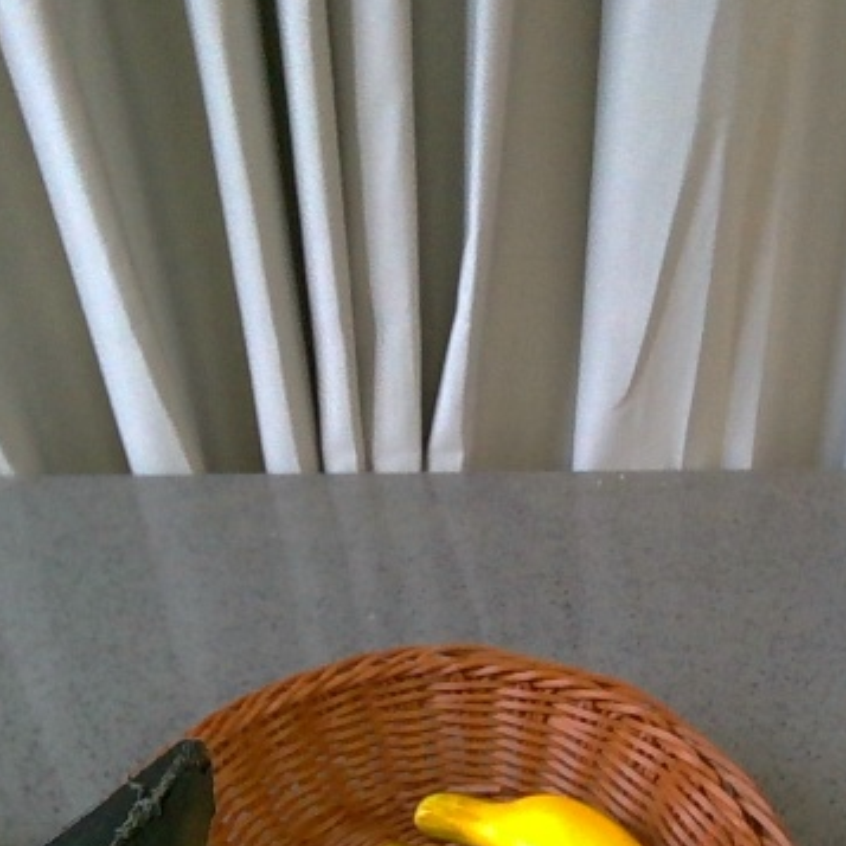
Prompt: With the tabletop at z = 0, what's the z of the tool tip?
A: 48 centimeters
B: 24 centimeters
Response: B: 24 centimeters

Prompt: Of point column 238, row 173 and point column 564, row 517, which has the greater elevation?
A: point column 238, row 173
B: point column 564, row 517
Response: A: point column 238, row 173

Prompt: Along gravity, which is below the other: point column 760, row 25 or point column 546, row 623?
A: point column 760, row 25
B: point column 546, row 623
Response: B: point column 546, row 623

